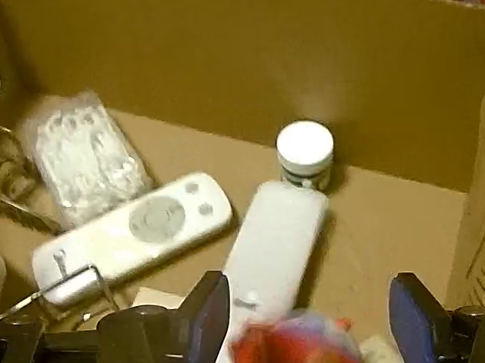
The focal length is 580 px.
Is the 0.8 in opening of the gripper wide enough for the small white jar? Answer yes or no.

No.

The box at pixel (234,23) doesn't move. Which direction in the frame, up or down, does the small white jar have to travel to reach it?

Up.

